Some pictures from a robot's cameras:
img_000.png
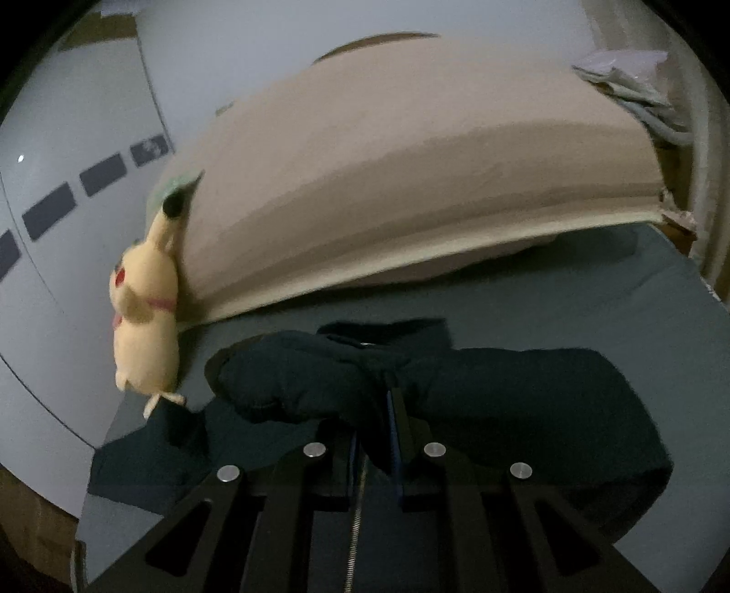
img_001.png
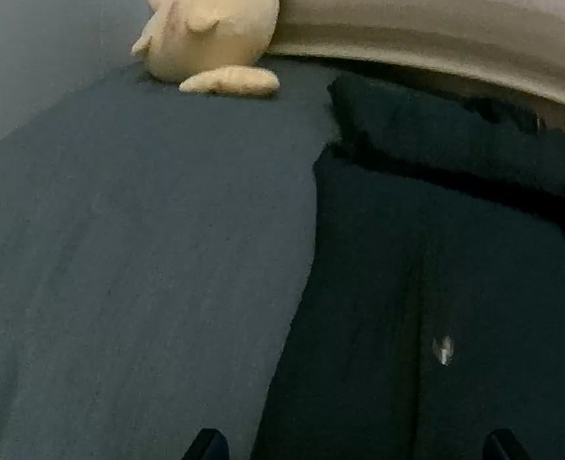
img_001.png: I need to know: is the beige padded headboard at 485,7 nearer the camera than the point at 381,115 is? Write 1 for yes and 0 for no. 0
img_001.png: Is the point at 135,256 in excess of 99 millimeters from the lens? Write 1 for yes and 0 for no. 1
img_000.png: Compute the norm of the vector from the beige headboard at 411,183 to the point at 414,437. Approximately 330 millimeters.
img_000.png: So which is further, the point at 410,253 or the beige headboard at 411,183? The point at 410,253, it's more distant.
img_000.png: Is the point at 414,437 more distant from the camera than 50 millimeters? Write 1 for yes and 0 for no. 1
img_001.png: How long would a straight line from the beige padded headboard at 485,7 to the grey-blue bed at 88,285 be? Around 672 millimeters.
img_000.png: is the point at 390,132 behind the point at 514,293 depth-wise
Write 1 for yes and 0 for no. 0
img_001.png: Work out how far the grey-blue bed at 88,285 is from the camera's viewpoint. It's 222 millimeters away.
